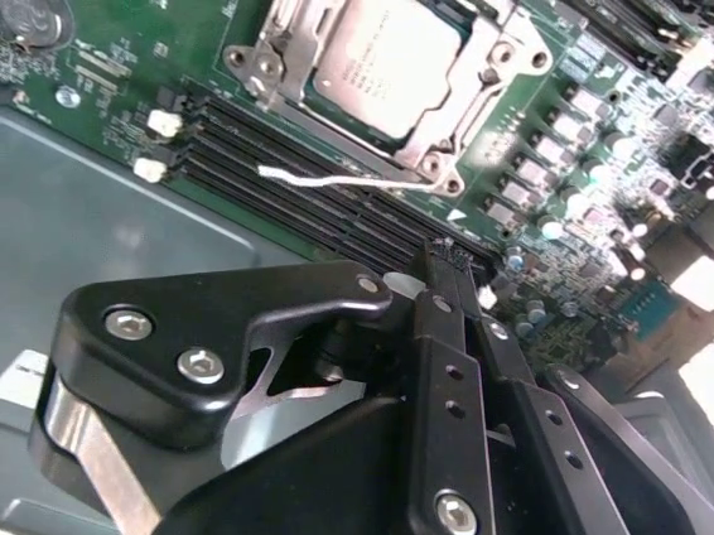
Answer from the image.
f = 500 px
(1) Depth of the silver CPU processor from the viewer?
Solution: about 0.177 m
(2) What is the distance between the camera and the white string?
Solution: about 0.202 m
